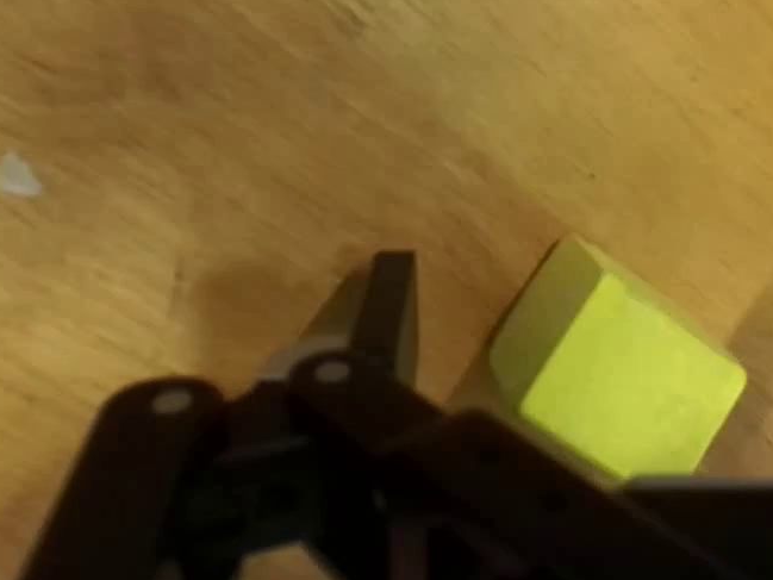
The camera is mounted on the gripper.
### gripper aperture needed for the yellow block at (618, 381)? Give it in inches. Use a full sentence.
The true width of the yellow block at (618, 381) is 1.2in.

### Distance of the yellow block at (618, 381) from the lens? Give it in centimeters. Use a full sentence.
The distance from the camera to the yellow block at (618, 381) is 15.8cm.

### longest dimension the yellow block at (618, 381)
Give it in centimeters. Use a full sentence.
Based on the photo, the length of the yellow block at (618, 381) is estimated at 4.6cm.

